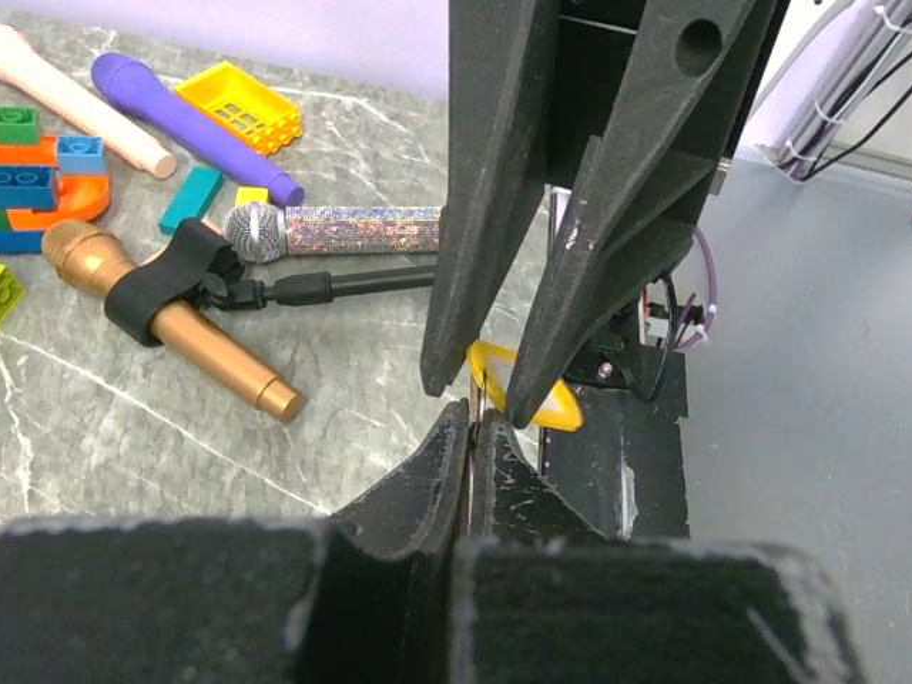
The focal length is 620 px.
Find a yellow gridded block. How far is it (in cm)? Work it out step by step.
Location: (238, 107)
Opposite edges: (199, 72), (294, 140)
Size in the image = sqrt((294 - 199)^2 + (140 - 72)^2) = 117 px
Actual size: about 11.1 cm
Distance from the camera = focal length * actual size / size in the image = 620 * 11.1 / 117 = 58.8 cm
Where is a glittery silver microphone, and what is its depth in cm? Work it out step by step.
Location: (338, 228)
Opposite edges: (332, 207), (332, 254)
Size in the image = 254 - 207 = 47 px
Actual size: about 3.9 cm
Distance from the camera = focal length * actual size / size in the image = 620 * 3.9 / 47 = 51.4 cm
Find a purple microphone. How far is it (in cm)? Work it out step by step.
Location: (195, 126)
Opposite edges: (94, 61), (301, 199)
Size in the image = sqrt((301 - 94)^2 + (199 - 61)^2) = 249 px
Actual size: about 23.7 cm
Distance from the camera = focal length * actual size / size in the image = 620 * 23.7 / 249 = 59.0 cm
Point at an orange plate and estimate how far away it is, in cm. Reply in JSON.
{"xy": [81, 211], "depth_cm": 48.6}
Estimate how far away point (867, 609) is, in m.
0.464
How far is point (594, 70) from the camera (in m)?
0.149
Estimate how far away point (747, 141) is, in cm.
75.0
